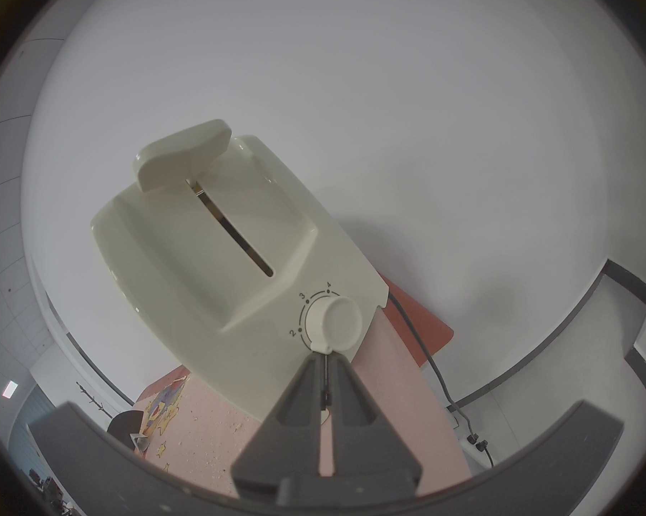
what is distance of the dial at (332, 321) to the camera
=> Estimated at 8.5 cm.
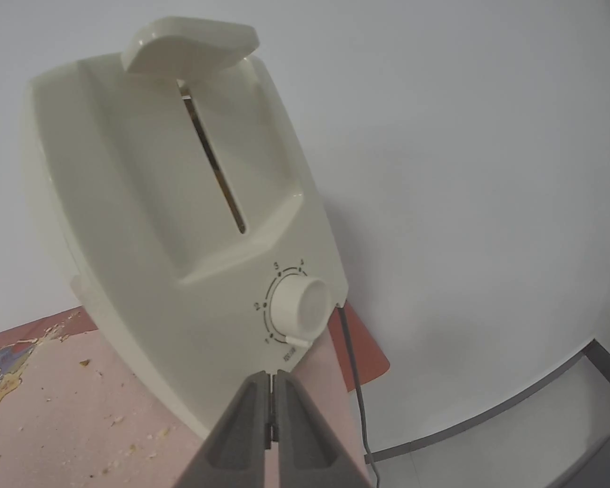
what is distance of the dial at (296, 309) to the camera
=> Estimated at 9.7 cm.
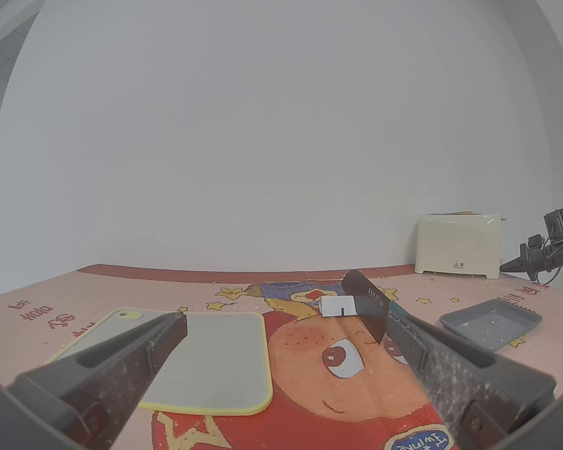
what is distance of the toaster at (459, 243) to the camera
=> Estimated at 45.9 cm.
